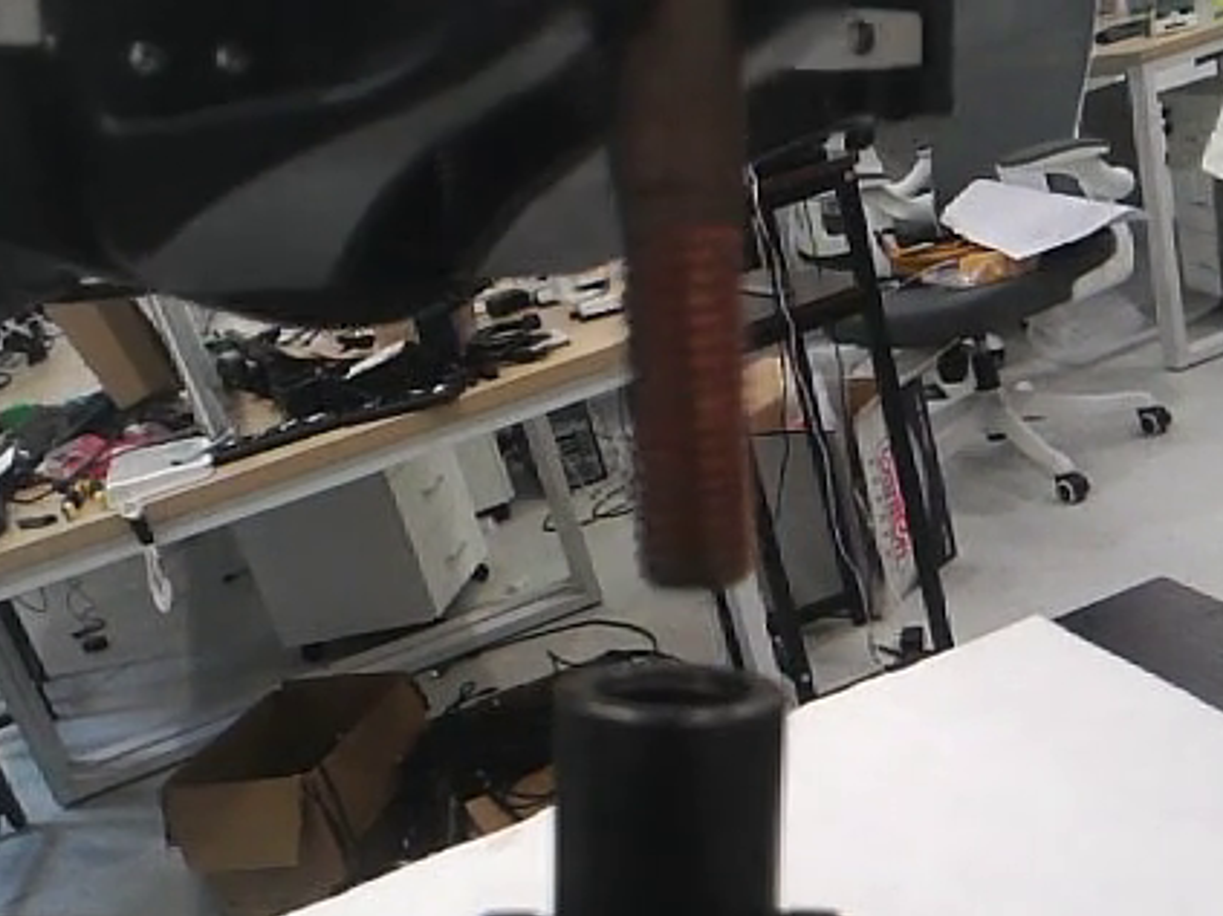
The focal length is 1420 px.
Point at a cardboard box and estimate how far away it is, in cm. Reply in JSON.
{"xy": [273, 810], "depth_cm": 199.5}
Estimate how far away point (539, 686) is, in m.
2.150
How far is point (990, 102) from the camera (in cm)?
297.3
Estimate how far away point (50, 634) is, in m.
3.561
